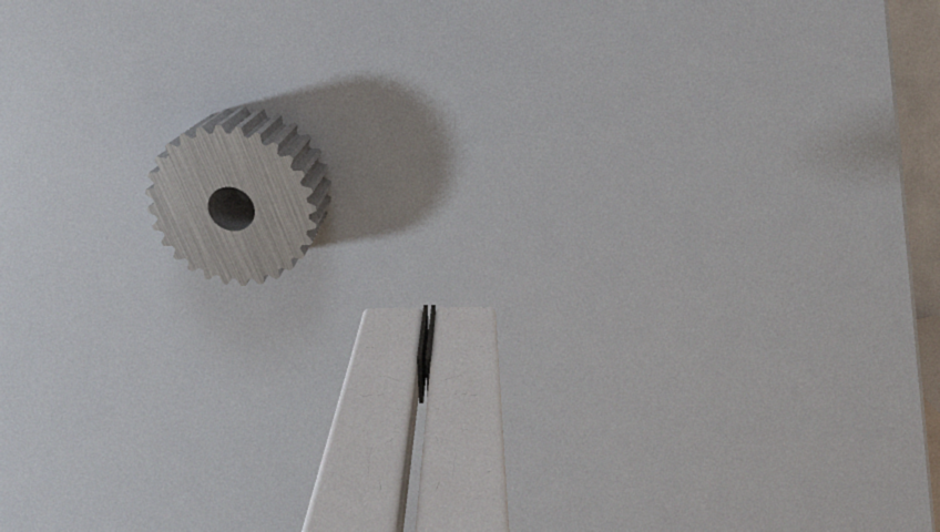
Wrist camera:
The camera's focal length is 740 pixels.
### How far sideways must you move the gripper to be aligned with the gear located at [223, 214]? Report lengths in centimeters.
About 5.9 cm left.

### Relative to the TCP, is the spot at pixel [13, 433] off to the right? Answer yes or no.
No

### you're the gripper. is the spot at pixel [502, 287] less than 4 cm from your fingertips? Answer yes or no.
No

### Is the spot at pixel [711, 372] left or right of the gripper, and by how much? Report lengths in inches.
It's 3.4 in right.

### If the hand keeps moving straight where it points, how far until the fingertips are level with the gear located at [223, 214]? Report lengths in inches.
Looks like 1.9 in.

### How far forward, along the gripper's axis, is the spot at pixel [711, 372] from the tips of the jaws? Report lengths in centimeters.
The spot at pixel [711, 372] is 6.2 cm ahead.

